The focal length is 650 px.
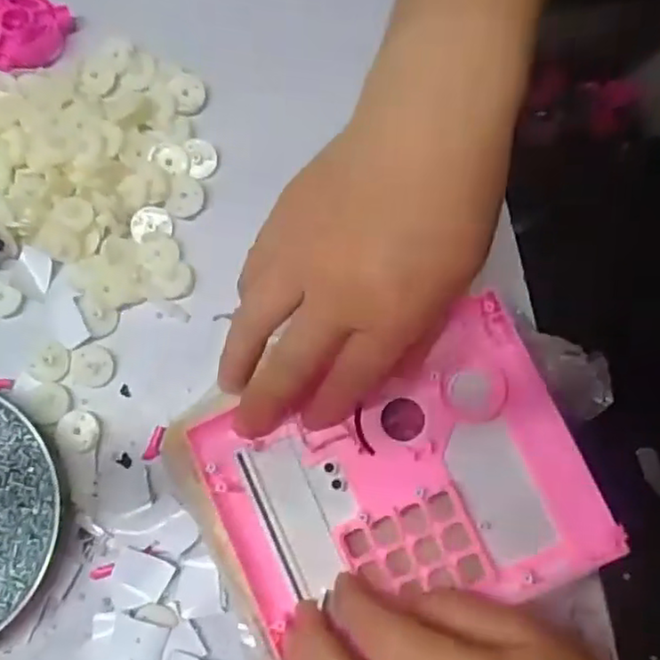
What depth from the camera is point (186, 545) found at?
33.1 centimetres

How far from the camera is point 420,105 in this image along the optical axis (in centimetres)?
24.3

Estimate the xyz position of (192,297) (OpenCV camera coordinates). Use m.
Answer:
(-0.078, -0.018, 0.367)

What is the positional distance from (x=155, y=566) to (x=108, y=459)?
6.2 centimetres

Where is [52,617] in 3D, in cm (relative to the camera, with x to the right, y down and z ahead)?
(-14.5, 15.0, 32.6)

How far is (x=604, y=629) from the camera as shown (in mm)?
335

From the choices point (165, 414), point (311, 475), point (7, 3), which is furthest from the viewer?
point (7, 3)

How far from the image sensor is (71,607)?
327mm

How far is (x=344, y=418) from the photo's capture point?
310mm

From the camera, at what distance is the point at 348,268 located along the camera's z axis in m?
0.253

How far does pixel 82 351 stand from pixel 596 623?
310 mm

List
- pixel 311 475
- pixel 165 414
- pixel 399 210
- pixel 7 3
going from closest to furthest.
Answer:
pixel 399 210
pixel 311 475
pixel 165 414
pixel 7 3

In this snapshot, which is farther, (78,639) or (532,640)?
(78,639)

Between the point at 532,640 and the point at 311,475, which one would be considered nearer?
the point at 532,640

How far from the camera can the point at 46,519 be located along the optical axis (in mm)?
326

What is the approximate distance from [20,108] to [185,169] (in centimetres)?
10.5

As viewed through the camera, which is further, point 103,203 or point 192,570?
point 103,203

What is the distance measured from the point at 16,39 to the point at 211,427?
0.871 ft

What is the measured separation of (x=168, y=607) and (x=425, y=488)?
0.146m

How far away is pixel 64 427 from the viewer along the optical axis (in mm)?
342

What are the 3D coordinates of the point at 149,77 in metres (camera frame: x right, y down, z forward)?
(-0.109, -0.152, 0.395)

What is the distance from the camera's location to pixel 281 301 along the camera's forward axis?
10.33 inches

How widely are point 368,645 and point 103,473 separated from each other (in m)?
0.171
